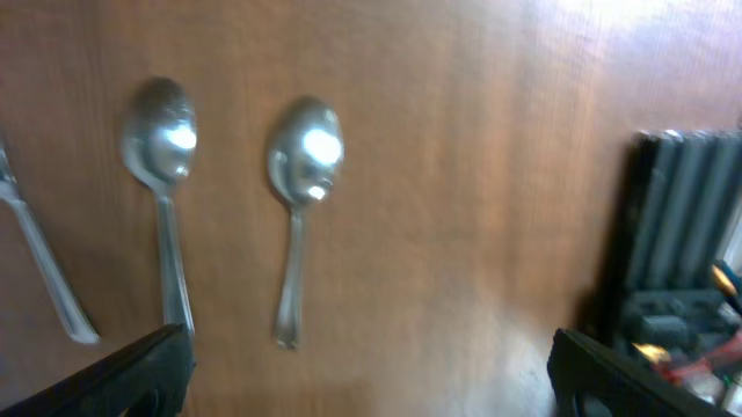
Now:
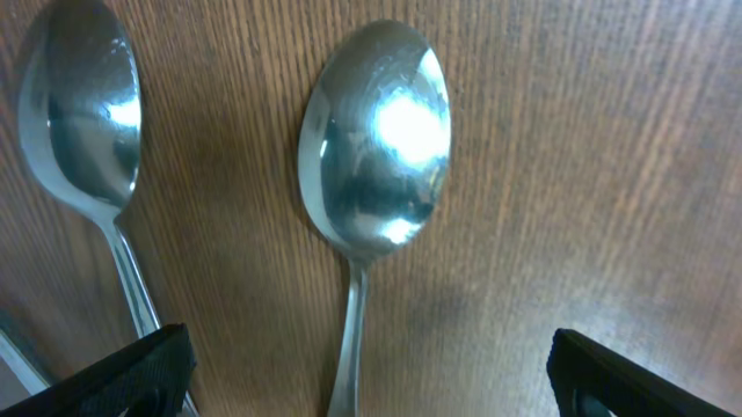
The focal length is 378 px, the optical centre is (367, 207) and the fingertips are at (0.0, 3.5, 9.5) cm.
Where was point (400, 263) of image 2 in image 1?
[320, 213]
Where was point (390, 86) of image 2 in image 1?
[312, 126]
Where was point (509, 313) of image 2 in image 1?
[377, 240]
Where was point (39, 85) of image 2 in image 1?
[141, 120]
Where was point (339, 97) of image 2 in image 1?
[288, 131]
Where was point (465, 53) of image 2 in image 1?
[348, 112]
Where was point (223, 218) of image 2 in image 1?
[224, 189]
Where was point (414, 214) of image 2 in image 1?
[325, 183]
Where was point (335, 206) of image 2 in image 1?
[285, 179]
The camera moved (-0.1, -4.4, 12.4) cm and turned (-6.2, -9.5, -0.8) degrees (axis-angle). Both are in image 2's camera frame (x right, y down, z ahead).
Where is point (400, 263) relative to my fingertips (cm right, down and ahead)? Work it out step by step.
In image 1: (320, 213)
Lens distortion: small
Without the rotation = (320, 213) rotated by (6.2, 9.5, 0.8) degrees = (383, 172)
Disparity in y = 172 - 263 = -91 px
Pixels from centre = 172 - 207 = -35 px
Depth = (focal length * move down - pixels from centre * move ahead) / disparity = (378 * (-4.4) - (-35) * 12.4) / (-91) = (-1663.2 - (-434)) / (-91) = -1229.2 / (-91) = 13.5 cm
Right of the camera = (x - centre x) * depth / focal length = (400 - 367) * 13.5 / 378 = 1.2 cm
Down from the camera = (y - centre y) * depth / focal length = (263 - 207) * 13.5 / 378 = 2.0 cm
From the fingertips = (right, down, depth) - fingertips = (1.2, 2.0, 13.5) - (0.0, 3.5, 9.5) = (1.2, -1.5, 4.0) cm
If I closed now, would that point be between the fingertips? no
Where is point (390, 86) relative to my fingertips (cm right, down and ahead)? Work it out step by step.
In image 1: (312, 126)
Lens distortion: small, but there's too little parallax to triangulate reliably
Depth ~ 10.1 cm
Right of the camera = (x - centre x) * depth / focal length = (390 - 367) * 10.1 / 378 = 0.6 cm
Down from the camera = (y - centre y) * depth / focal length = (86 - 207) * 10.1 / 378 = -3.2 cm
From the fingertips = (right, down, depth) - fingertips = (0.6, -3.2, 10.1) - (0.0, 3.5, 9.5) = (0.6, -6.7, 0.6) cm
If I closed now, would that point be between the fingertips? no
